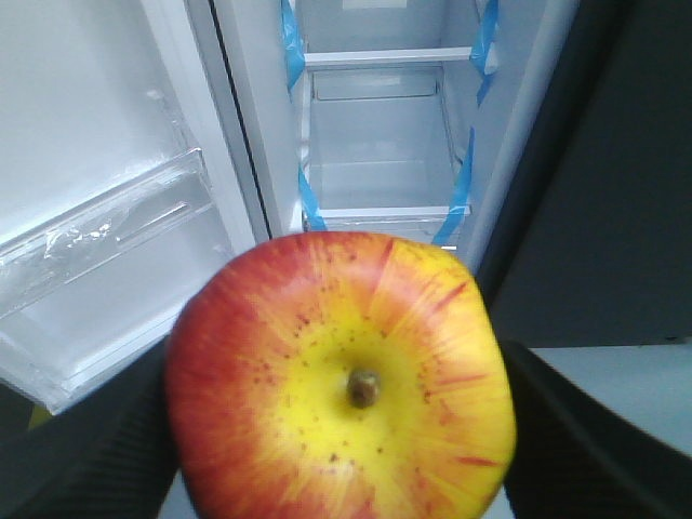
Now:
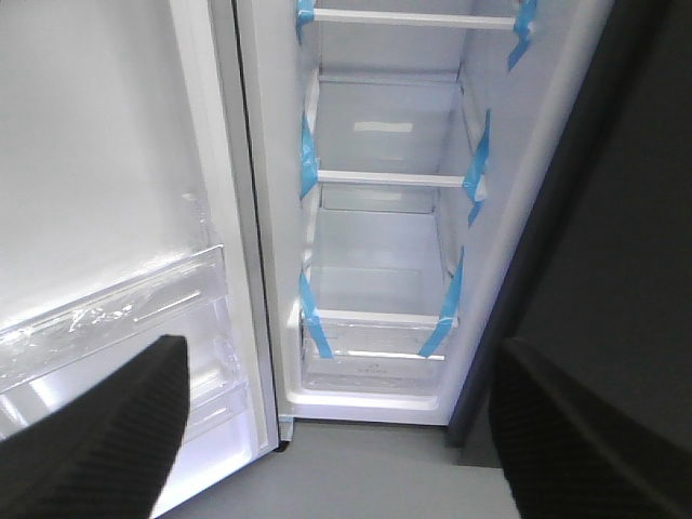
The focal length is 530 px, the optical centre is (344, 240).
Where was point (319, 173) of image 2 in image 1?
[307, 57]
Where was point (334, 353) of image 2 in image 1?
hidden
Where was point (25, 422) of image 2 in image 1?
[29, 353]
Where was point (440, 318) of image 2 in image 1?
[451, 208]
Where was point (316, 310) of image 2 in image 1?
[319, 211]
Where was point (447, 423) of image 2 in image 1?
hidden
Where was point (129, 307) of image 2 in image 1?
[106, 226]
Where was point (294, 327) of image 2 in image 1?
[298, 230]
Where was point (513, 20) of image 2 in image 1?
out of view
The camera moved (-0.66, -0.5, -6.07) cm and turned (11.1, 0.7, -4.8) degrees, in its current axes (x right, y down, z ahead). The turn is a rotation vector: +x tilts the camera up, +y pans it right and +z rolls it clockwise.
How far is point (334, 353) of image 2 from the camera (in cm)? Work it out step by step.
In image 1: hidden, so can't triangulate
Estimated depth ≈ 104.5 cm
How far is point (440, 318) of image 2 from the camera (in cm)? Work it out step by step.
In image 1: (451, 208)
Lens distortion: small
With the camera's turn undone = (451, 208) rotated by (-11.1, -0.7, 4.8) degrees = (443, 320)
Shift in x = 443 - 440 = 3 px, too small to triangulate
Estimated depth ≈ 97.8 cm
